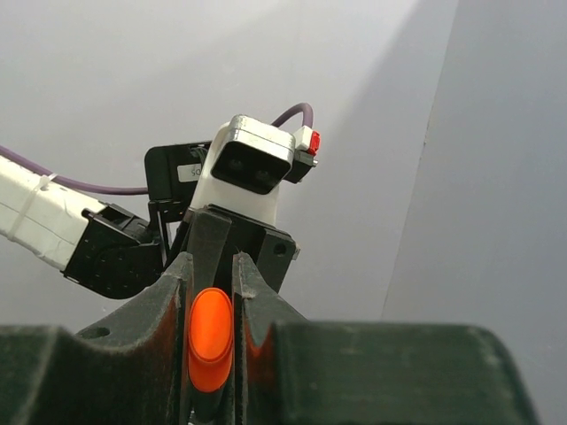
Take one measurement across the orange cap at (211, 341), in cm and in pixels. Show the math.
Physical size ≈ 3.1 cm
Endpoints: (211, 288), (211, 391)
Size in pixels = 391 - 288 = 103 px
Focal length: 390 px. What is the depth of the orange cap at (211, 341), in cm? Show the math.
Distance = focal length × physical size / size in pixels = 390 × 3.1 / 103 = 11.7 cm
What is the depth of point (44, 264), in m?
0.654
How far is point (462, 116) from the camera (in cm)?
63.5
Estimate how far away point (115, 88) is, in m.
0.611
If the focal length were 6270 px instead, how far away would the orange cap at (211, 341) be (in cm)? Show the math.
Distance = focal length × physical size / size in pixels = 6270 × 3.1 / 103 = 188.7 cm
